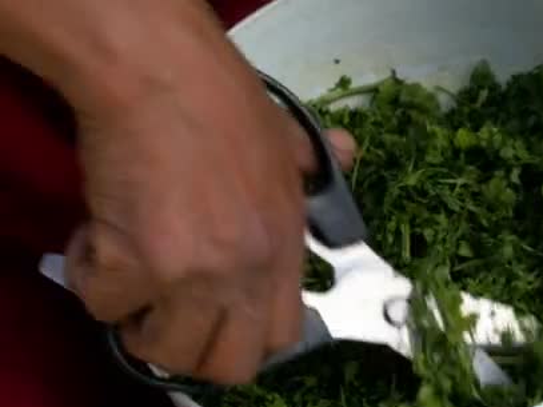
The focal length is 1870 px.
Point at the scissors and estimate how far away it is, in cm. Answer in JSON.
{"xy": [356, 279], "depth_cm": 72.8}
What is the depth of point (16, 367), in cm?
78.3
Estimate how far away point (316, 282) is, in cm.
74.7
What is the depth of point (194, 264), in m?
0.585
